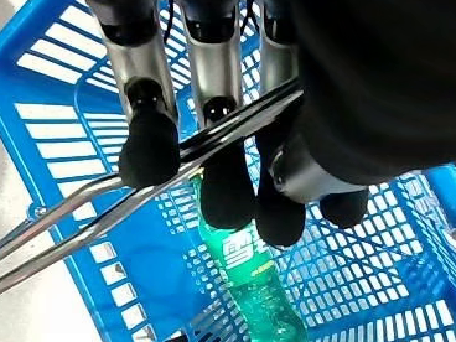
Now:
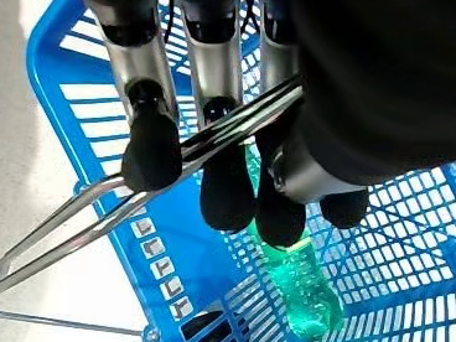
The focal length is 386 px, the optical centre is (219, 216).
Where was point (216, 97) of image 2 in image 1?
on the gripper
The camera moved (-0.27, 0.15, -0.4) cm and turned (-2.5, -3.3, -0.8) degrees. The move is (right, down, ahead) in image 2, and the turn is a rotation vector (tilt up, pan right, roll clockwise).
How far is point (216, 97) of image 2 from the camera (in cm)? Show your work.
Match in image 1: it moves with the camera, so can't triangulate
Depth by eye ≈ 14.1 cm
